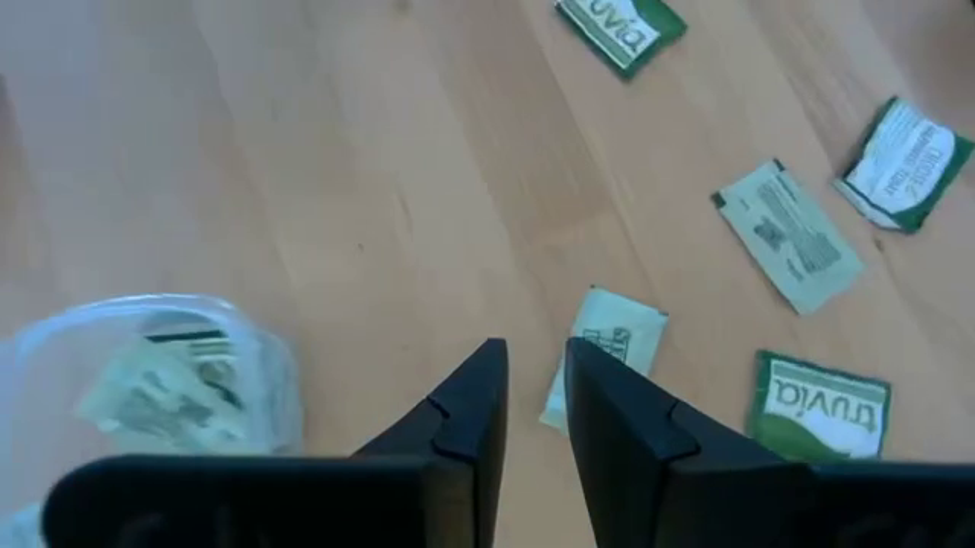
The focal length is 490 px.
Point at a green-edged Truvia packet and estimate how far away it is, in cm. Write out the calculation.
Location: (821, 407)
Opposite edges: (753, 398), (886, 431)
Span in pixels = √((886 - 753)² + (431 - 398)²) = 137 px
Real span ≈ 5.2 cm
Distance from the camera = focal length × real span / span in pixels = 490 × 5.2 / 137 = 18.6 cm
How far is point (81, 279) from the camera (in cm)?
21.5
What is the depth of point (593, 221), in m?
0.211
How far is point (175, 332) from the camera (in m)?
0.167
